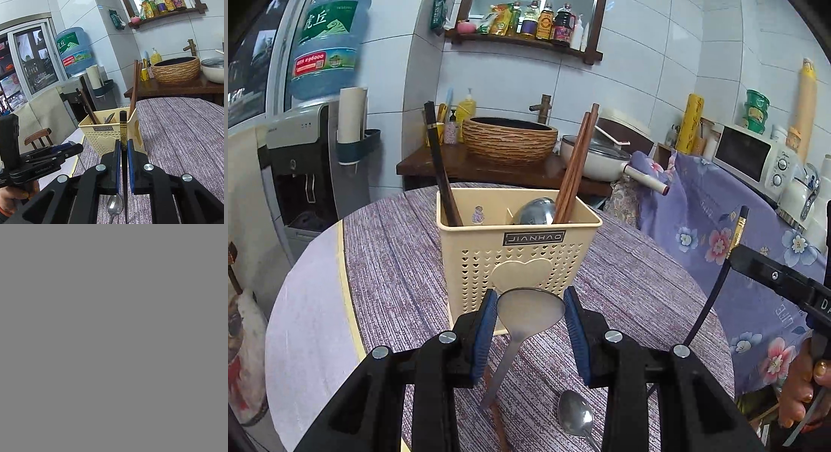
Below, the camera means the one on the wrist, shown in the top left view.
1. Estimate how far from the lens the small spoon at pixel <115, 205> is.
22.1 centimeters
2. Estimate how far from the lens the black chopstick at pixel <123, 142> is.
11.6 centimeters
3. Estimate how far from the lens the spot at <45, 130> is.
80.2 centimeters
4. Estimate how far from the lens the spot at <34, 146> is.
81.4 centimeters
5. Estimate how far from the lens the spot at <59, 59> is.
107.8 centimeters
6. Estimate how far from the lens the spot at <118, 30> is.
91.4 centimeters
